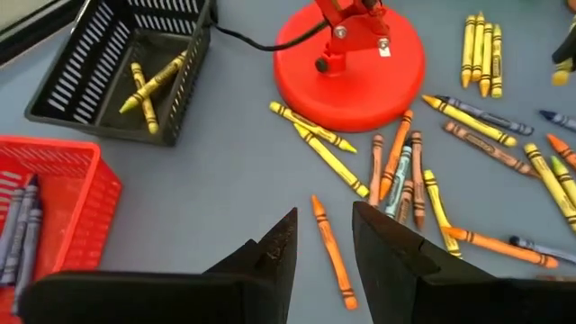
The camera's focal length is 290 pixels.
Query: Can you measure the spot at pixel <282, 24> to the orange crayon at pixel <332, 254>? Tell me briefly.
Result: Approximately 24 centimetres.
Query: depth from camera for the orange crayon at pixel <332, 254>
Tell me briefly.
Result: Depth: 23 centimetres.
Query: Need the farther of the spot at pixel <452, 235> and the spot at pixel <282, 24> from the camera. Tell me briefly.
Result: My answer is the spot at pixel <282, 24>.
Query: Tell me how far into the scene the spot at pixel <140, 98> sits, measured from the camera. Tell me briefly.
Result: The camera is 27 centimetres from the spot at pixel <140, 98>.
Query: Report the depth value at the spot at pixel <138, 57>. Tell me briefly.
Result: About 30 centimetres.
